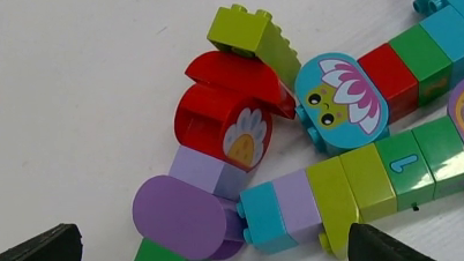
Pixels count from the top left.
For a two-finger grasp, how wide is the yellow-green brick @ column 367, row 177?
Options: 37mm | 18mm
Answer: 18mm
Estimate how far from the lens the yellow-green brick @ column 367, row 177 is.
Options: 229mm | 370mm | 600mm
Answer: 229mm
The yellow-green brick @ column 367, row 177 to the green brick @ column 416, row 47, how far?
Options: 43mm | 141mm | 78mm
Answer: 78mm
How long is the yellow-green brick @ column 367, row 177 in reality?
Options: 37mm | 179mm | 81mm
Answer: 37mm
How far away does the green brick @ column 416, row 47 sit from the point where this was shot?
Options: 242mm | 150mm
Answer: 242mm
